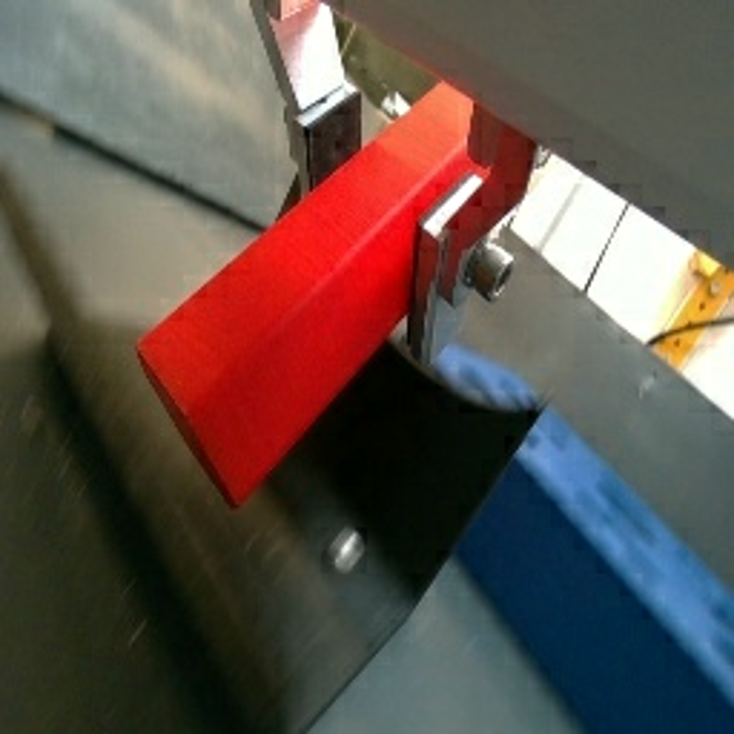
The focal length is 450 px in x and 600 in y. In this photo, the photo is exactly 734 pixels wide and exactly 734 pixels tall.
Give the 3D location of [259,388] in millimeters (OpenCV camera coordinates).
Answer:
(-22, 4, 99)

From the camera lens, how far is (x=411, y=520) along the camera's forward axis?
15.7 centimetres

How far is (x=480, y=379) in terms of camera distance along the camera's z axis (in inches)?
10.63

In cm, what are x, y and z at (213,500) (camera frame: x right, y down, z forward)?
(-4.2, 2.9, 12.8)

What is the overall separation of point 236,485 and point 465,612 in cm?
12.4

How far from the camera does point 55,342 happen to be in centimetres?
14.0

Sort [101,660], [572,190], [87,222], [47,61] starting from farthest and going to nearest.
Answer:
[572,190] → [47,61] → [87,222] → [101,660]

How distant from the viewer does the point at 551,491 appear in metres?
0.19

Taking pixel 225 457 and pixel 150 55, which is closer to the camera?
pixel 225 457

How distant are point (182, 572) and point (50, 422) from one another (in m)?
0.05

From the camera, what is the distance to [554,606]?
18.7cm

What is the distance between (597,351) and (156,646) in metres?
0.54

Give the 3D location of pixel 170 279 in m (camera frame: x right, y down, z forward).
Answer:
(-0.094, -0.033, 0.222)

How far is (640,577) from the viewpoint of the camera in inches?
7.18

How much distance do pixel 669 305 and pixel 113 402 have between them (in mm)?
625

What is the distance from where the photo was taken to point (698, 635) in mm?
177

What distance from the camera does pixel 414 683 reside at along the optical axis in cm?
13.9

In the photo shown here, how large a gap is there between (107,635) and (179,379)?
42mm

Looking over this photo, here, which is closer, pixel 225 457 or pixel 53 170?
pixel 225 457

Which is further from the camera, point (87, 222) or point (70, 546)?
point (87, 222)

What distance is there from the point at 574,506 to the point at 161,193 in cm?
28.7

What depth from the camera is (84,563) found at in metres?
0.10

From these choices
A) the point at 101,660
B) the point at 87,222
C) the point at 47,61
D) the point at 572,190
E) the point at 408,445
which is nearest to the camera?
the point at 101,660
